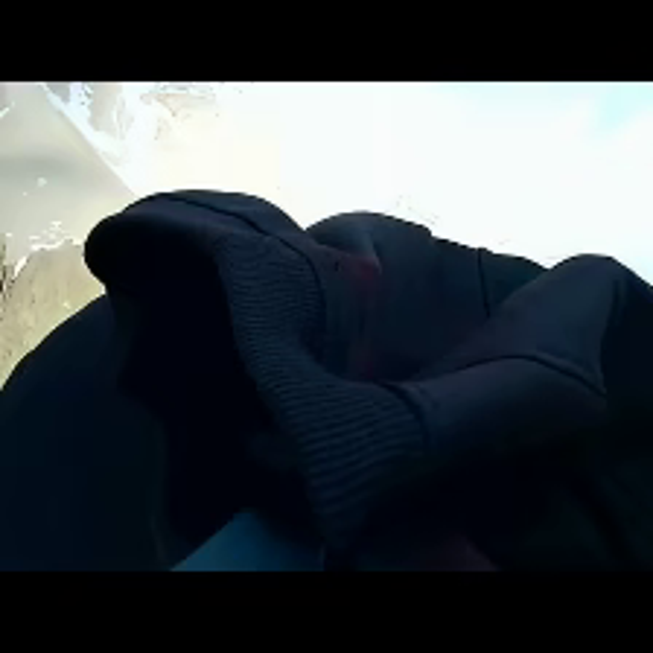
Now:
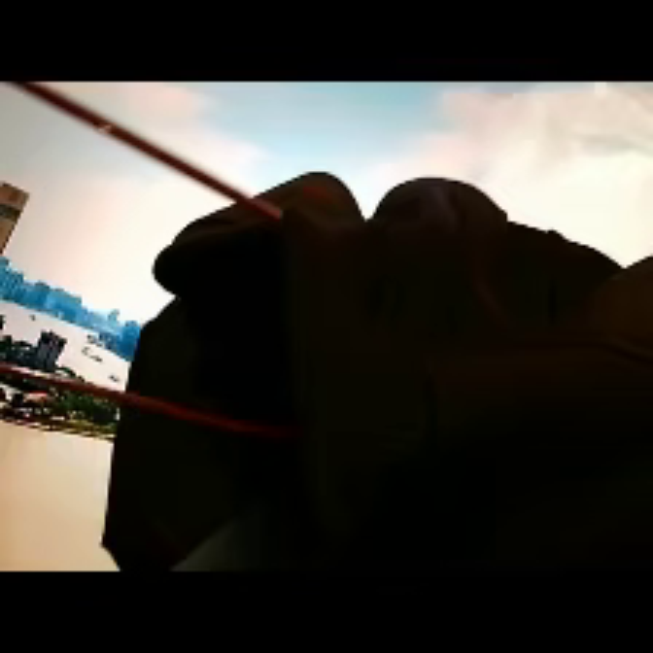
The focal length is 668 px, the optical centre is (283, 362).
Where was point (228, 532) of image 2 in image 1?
on the gripper
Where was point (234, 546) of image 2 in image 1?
on the gripper
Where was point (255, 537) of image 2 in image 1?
on the gripper
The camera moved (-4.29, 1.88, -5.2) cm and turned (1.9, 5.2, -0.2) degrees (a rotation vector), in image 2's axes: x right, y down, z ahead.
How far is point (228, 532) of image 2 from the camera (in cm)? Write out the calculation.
Match in image 1: it moves with the camera, so can't triangulate
Depth ≈ 11.6 cm
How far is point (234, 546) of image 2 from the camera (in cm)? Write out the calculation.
Match in image 1: it moves with the camera, so can't triangulate
Depth ≈ 11.0 cm
